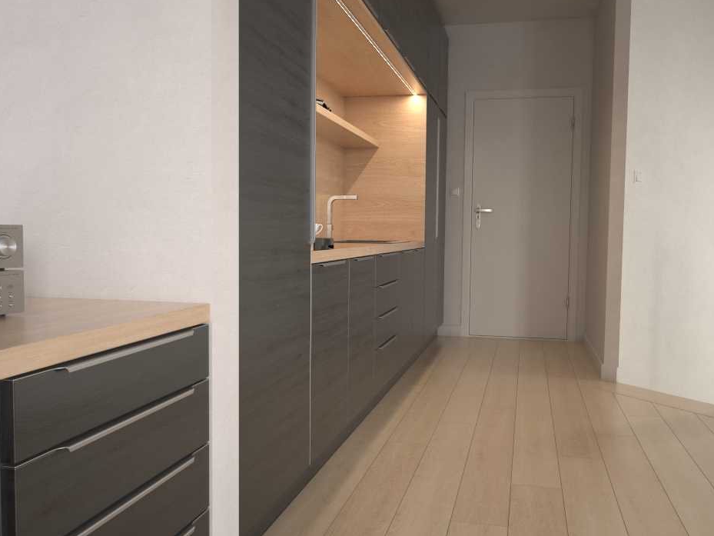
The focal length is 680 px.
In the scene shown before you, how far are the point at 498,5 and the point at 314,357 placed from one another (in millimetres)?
4033

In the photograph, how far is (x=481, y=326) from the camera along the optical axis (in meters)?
5.97

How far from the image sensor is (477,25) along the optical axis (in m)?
5.85

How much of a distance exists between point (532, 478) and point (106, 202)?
182 centimetres

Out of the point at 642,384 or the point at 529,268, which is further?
the point at 529,268

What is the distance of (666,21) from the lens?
4255mm

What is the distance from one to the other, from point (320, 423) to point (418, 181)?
8.82ft

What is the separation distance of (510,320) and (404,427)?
295cm

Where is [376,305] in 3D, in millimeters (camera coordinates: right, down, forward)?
(98, 184, 3327)

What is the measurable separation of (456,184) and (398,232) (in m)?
1.33

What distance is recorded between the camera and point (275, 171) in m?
1.96

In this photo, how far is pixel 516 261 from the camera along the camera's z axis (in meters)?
5.86

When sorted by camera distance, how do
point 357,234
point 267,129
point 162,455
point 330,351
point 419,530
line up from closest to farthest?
point 162,455 → point 267,129 → point 419,530 → point 330,351 → point 357,234

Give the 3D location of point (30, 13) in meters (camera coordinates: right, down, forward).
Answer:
(-0.78, -0.61, 1.65)

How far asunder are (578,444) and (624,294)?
60.0 inches

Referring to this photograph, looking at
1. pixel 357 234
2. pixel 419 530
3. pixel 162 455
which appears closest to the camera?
pixel 162 455

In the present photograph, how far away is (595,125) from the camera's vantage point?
208 inches

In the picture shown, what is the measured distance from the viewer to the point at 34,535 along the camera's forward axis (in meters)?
1.03

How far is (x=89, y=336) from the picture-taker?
3.75ft

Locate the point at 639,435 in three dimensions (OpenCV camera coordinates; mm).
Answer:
(1293, 766, 3095)

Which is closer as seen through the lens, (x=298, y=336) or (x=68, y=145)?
(x=68, y=145)

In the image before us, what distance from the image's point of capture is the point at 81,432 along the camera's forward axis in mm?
1127

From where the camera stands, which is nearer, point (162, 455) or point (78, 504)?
point (78, 504)
